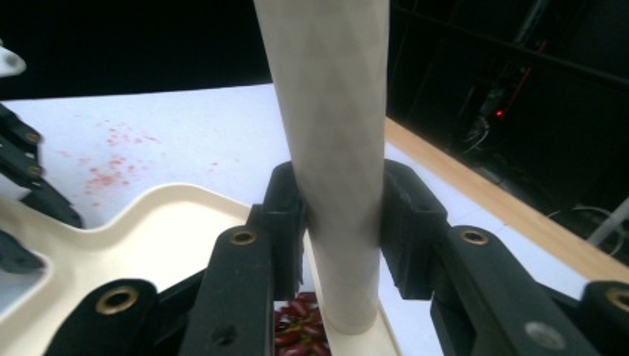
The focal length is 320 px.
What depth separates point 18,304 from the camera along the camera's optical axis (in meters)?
0.166

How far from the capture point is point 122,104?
40.1 cm

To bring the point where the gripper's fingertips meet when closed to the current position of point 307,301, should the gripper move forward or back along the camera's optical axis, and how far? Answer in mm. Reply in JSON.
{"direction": "forward", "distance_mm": 103}

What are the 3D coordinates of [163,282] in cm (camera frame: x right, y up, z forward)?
(-9.9, -7.0, 21.3)

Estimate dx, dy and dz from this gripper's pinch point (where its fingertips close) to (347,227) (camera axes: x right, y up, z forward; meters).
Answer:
(0.000, -0.007, -0.026)

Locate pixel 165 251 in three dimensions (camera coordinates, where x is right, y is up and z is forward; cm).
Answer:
(-10.7, -5.3, 23.2)

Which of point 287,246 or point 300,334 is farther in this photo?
point 300,334

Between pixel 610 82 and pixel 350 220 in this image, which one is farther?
pixel 610 82

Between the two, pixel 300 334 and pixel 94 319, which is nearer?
pixel 94 319

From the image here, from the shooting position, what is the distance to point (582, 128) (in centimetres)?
136.4

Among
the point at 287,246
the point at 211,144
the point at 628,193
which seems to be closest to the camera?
the point at 287,246

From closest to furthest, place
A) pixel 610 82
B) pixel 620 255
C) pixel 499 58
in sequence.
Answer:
1. pixel 610 82
2. pixel 620 255
3. pixel 499 58

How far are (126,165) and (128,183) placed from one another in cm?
2.8

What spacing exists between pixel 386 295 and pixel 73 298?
20.1 cm

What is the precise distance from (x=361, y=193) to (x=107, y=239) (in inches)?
8.08

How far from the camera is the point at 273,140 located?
39.0 centimetres

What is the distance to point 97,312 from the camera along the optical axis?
5.3 centimetres

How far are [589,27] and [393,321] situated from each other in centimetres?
182.4

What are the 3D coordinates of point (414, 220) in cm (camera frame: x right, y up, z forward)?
(2.3, -1.0, 7.4)

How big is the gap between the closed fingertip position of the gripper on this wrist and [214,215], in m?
0.180

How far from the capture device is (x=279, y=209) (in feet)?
0.252

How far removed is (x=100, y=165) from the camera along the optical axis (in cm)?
29.8

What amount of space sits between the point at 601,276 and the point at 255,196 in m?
0.345

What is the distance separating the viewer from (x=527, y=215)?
1.242ft

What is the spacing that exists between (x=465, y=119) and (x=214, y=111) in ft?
5.075

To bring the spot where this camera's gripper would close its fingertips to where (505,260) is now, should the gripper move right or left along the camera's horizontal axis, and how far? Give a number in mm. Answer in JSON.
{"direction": "right", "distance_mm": 29}

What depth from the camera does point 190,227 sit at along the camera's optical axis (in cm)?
25.1
